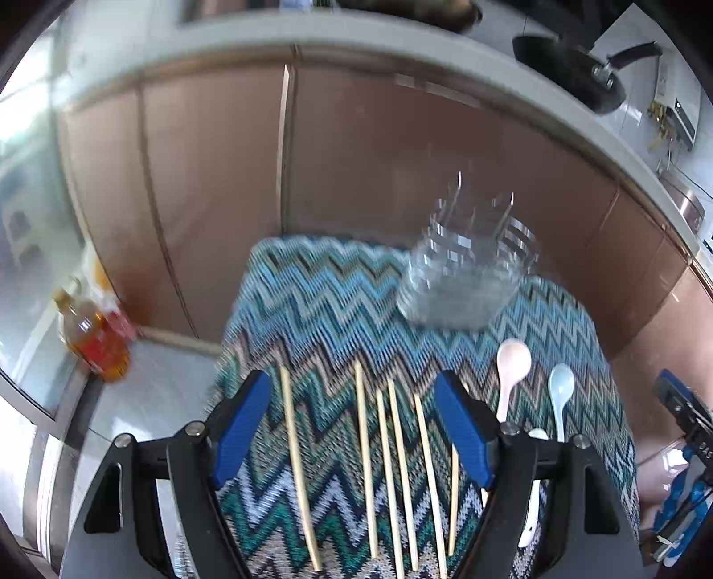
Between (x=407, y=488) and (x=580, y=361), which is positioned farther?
(x=580, y=361)

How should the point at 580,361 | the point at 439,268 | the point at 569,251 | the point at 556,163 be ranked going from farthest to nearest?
the point at 569,251, the point at 580,361, the point at 556,163, the point at 439,268

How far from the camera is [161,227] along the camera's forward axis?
1.363 feet

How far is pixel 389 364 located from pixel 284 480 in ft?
0.516

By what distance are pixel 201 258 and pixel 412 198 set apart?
400 millimetres

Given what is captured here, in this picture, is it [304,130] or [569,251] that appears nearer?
[304,130]

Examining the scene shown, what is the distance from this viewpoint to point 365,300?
339mm

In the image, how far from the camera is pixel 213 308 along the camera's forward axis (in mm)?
580

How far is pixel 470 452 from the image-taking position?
0.233 ft

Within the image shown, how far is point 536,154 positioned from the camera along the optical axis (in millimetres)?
285

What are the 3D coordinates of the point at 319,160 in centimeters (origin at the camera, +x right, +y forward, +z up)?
(-4.6, 33.5, 18.9)

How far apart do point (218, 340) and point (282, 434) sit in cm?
56.0

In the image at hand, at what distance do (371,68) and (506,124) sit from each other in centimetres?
18.7

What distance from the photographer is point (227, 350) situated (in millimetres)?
253

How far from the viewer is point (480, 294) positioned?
0.277 meters

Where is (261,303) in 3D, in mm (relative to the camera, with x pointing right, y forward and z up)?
(-103, 297, -4)

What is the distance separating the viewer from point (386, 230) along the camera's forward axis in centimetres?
41.2
